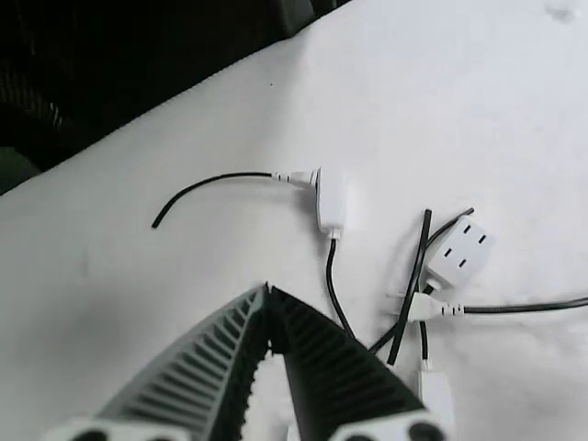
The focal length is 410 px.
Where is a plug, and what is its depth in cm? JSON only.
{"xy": [462, 253], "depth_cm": 29.4}
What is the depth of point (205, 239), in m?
0.360
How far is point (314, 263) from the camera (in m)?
0.334
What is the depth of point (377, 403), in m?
0.086
